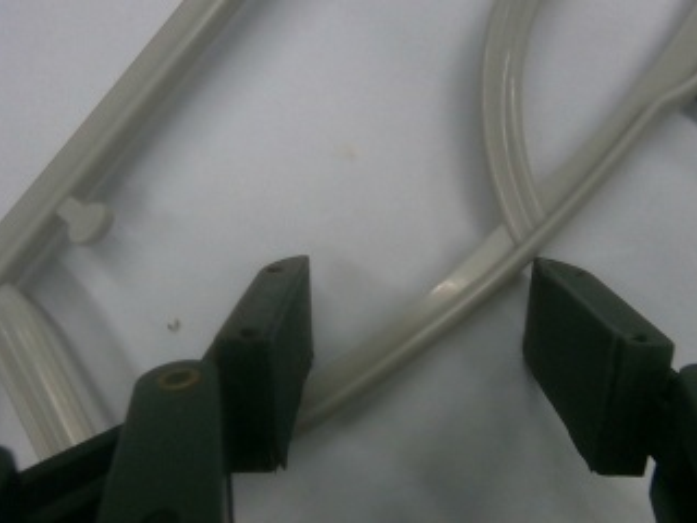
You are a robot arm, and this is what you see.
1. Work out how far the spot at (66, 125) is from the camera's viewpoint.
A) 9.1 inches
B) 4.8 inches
B
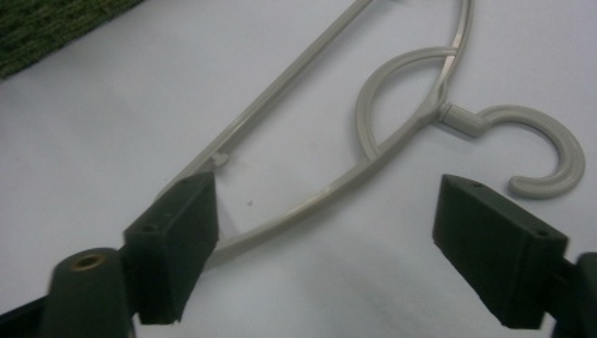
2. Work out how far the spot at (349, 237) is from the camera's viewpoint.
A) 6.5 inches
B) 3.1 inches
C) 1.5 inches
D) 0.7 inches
A
